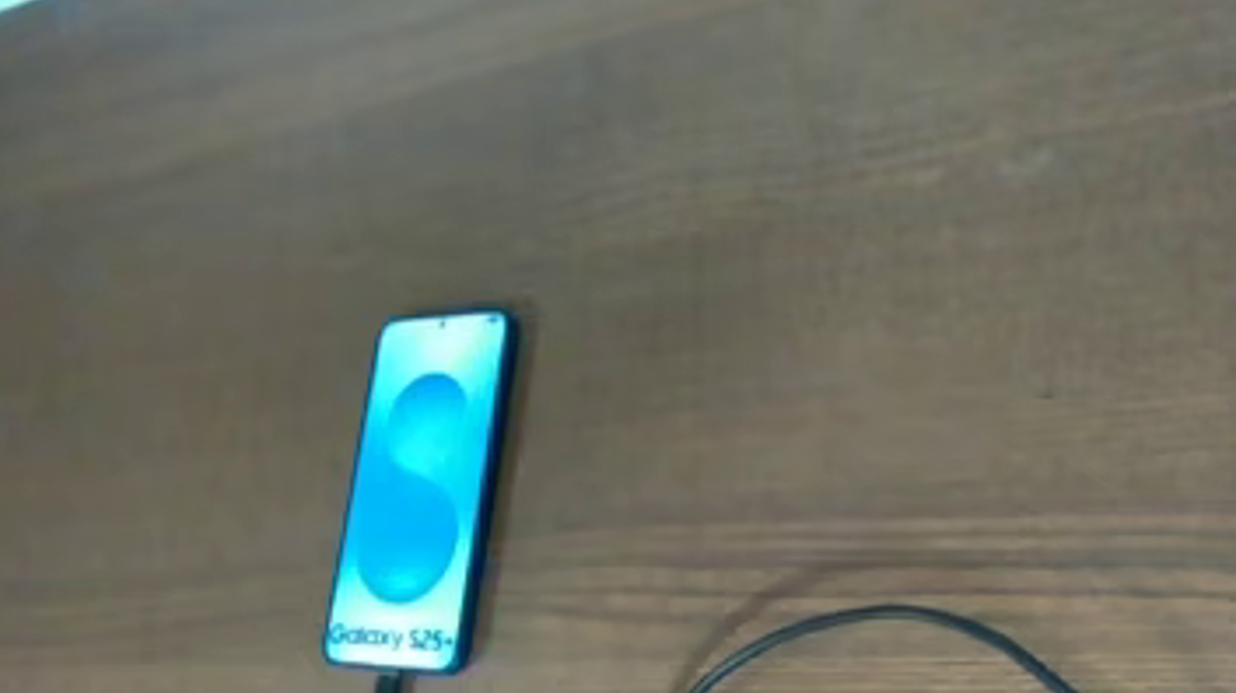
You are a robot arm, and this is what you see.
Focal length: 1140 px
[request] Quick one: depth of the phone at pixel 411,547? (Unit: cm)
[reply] 48.6
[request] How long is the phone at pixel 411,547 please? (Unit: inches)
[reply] 6.2
